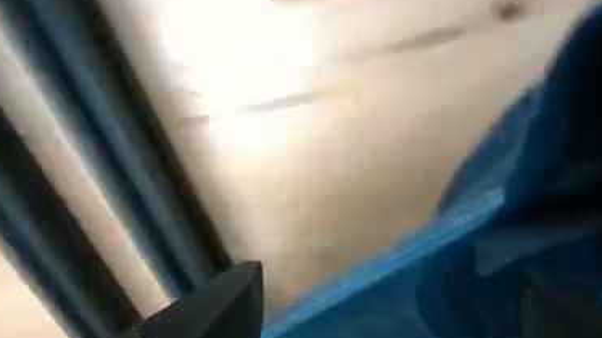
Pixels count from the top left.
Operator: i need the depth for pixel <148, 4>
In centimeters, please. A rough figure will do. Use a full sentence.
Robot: Along the camera's viewing axis, pixel <148, 4> is 16 centimeters out.
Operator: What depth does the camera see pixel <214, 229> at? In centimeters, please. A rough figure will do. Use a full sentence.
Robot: From the lens, pixel <214, 229> is about 20 centimeters away.
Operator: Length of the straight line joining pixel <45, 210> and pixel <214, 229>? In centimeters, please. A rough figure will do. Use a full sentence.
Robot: The distance from pixel <45, 210> to pixel <214, 229> is 6 centimeters.
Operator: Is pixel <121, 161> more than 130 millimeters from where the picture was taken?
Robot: Yep
